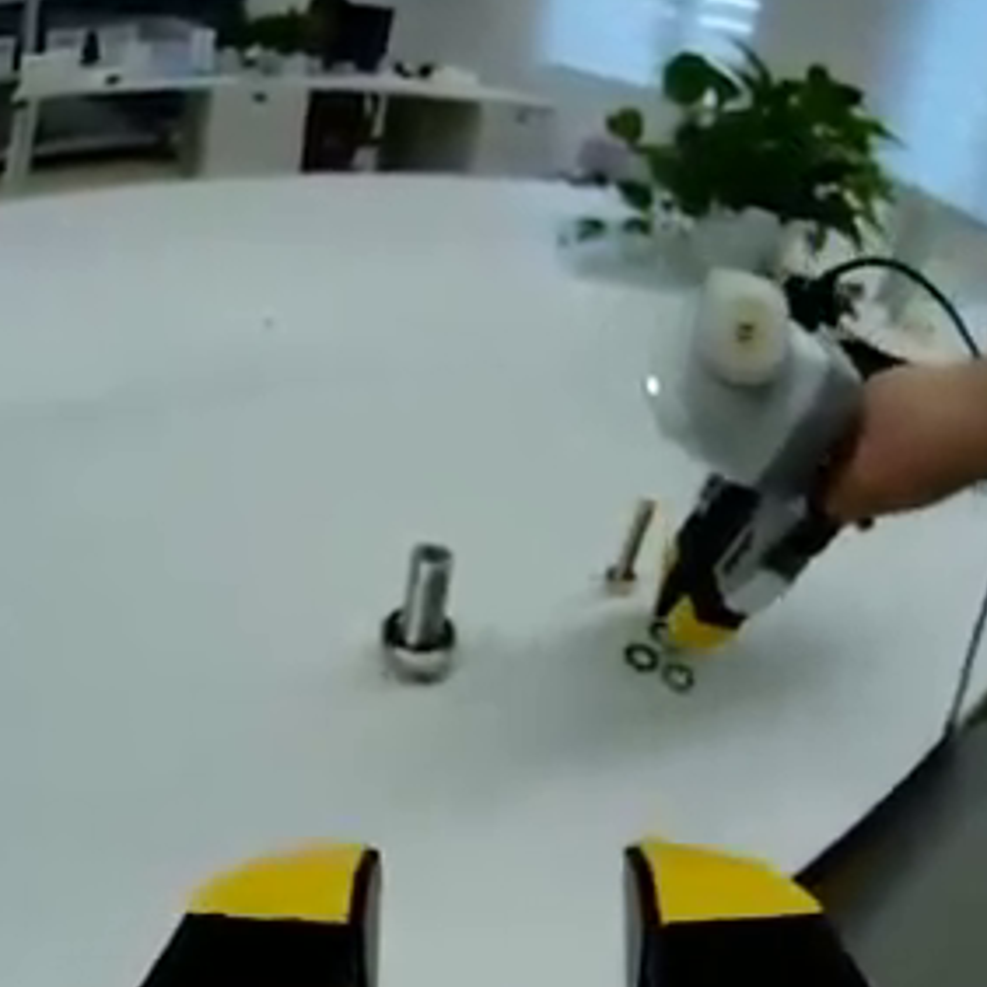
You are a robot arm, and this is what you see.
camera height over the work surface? 10.9 inches
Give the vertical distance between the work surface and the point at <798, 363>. 7.4 inches
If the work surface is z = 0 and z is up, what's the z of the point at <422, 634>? 1.1 inches
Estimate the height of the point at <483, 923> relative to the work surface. 0.0 inches
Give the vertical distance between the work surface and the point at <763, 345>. 7.7 inches
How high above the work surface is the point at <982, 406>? 7.8 inches
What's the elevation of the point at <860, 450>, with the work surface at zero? 6.3 inches
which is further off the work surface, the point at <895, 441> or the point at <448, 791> The point at <895, 441>
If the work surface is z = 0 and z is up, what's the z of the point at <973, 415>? 7.7 inches
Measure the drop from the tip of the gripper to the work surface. 6.4 inches
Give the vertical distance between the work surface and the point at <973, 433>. 7.4 inches
